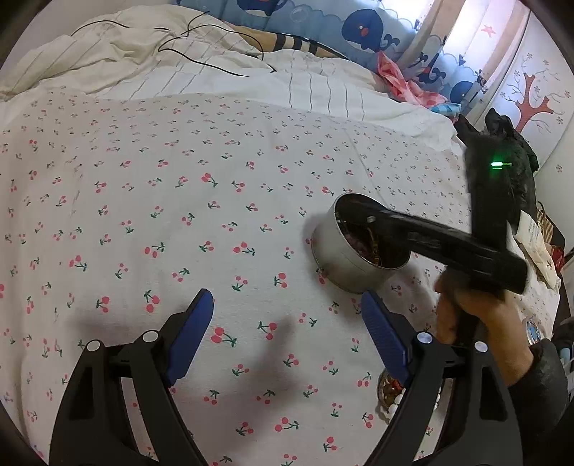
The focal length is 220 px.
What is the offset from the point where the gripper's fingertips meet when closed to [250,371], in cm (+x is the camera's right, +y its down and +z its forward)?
(-2.5, 6.6, 0.7)

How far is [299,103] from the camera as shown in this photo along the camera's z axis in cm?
45.4

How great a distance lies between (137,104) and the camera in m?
0.283

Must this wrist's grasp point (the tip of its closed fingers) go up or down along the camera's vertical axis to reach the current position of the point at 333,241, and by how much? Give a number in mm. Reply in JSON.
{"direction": "up", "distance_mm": 28}

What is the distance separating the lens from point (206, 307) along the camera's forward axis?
109mm

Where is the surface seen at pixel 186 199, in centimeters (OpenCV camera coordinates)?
(-9.6, -3.3, 19.8)

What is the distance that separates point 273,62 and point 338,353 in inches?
31.15

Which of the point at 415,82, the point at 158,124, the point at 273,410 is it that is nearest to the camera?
the point at 273,410

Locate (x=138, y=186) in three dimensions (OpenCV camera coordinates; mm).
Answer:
(-148, -47, 183)

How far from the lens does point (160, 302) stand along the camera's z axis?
14.4cm

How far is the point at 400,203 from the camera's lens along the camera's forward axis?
0.320m

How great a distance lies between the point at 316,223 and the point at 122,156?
0.245 meters

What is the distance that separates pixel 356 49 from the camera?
71.4 cm

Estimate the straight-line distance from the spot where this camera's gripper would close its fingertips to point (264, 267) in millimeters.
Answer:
61

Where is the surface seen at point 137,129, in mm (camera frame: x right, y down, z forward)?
(-213, -150, 239)

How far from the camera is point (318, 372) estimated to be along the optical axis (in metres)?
0.150

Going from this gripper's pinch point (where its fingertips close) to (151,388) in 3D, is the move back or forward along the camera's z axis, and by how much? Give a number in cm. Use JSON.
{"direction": "back", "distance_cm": 8.4}

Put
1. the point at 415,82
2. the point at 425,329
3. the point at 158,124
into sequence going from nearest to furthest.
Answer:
the point at 425,329, the point at 158,124, the point at 415,82

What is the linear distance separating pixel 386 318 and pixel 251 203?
178mm

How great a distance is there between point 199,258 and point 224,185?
0.091 meters

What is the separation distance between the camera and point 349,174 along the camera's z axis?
32.4 centimetres

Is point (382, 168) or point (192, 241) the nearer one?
point (192, 241)

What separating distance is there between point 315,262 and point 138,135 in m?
0.282

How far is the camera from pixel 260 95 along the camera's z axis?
40.8 centimetres

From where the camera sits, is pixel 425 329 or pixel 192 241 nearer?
pixel 192 241

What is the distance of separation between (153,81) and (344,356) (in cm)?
59.2

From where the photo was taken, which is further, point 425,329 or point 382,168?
point 382,168
